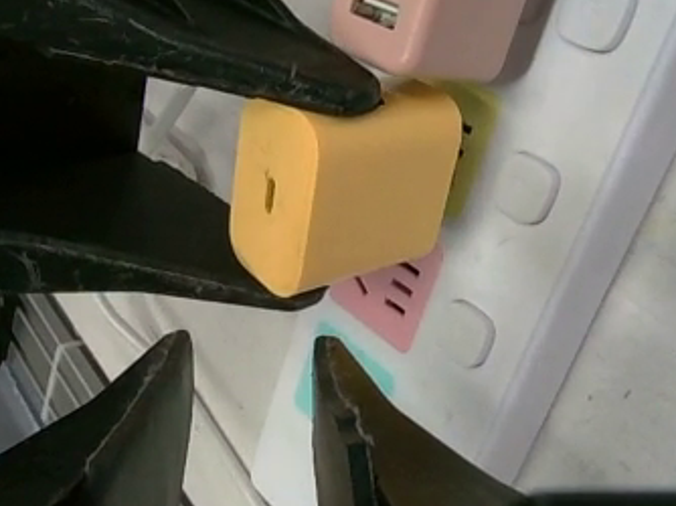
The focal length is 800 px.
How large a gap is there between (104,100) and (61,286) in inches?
2.20

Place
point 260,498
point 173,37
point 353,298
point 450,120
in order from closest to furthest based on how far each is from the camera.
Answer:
point 173,37 < point 450,120 < point 353,298 < point 260,498

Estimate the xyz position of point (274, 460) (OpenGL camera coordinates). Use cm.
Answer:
(-2.2, -7.1, -27.1)

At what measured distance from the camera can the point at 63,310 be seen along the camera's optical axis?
0.456 metres

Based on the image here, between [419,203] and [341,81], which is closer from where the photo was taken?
[341,81]

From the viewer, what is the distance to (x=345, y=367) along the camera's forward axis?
0.409 ft

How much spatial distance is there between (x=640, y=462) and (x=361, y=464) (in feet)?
0.490

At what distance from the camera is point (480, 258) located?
20.3 centimetres

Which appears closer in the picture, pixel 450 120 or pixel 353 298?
pixel 450 120

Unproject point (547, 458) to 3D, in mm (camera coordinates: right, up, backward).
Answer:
(60, -59, -231)

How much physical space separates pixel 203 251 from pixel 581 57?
0.096 metres

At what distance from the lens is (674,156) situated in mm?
196

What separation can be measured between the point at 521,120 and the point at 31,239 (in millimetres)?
117

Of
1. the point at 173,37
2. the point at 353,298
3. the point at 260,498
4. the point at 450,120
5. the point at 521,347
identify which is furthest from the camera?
the point at 260,498

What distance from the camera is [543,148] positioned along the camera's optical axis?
0.188 meters

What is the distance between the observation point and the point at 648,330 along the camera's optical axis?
20.6 centimetres

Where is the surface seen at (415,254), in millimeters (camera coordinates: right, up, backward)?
(18, 0, -187)

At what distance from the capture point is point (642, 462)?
210 mm

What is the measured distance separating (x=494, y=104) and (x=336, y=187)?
0.057m

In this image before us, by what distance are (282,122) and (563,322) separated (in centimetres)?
8.9

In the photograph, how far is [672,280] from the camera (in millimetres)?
200

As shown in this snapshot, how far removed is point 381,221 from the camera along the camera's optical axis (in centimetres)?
17.3
